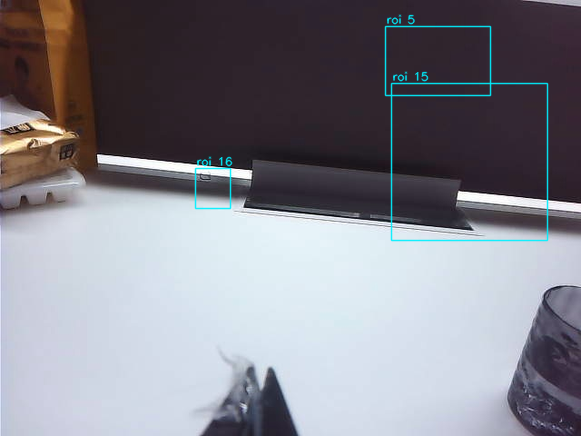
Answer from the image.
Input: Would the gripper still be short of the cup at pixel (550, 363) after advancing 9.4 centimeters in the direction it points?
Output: yes
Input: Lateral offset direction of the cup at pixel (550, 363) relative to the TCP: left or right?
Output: right
